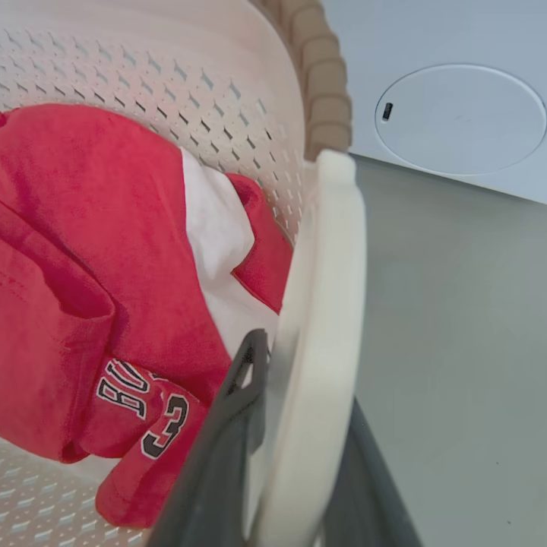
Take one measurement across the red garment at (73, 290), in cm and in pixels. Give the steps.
Actual size ≈ 16.2 cm
Opposite edges: (0, 436), (152, 133)
Size in the image = √((152 − 0)² + (436 − 133)²) = 339 px
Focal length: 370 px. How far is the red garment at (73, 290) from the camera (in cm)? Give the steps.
Depth = focal length × actual size ÷ size in the image = 370 × 16.2 ÷ 339 = 17.7 cm
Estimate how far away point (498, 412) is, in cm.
27.7
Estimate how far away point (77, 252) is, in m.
0.179
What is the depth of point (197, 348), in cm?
17.8
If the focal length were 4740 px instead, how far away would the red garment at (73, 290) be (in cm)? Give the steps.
Depth = focal length × actual size ÷ size in the image = 4740 × 16.2 ÷ 339 = 226.5 cm
